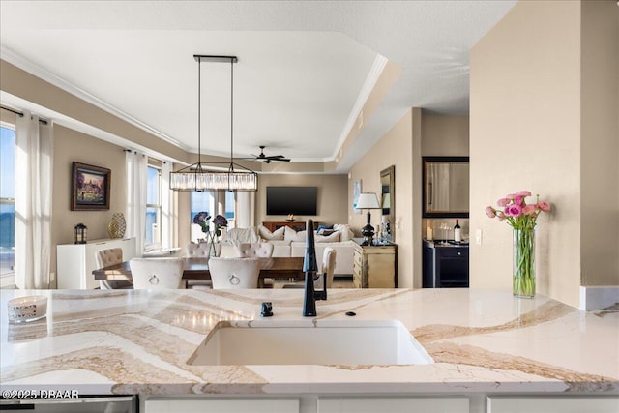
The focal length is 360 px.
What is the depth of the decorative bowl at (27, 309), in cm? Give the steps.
Endpoints: (7, 311), (47, 307)
Actual size ~ 14.5 cm
Size in pixels = sqrt((47 - 7)**2 + (311 - 307)**2) = 40 px
Distance from the camera = focal length * actual size / size in pixels = 360 * 14.5 / 40 = 130.5 cm
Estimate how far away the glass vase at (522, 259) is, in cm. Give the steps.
Endpoints: (524, 229), (524, 297)
Actual size ~ 30.9 cm
Size in pixels = 297 - 229 = 68 px
Distance from the camera = focal length * actual size / size in pixels = 360 * 30.9 / 68 = 163.6 cm
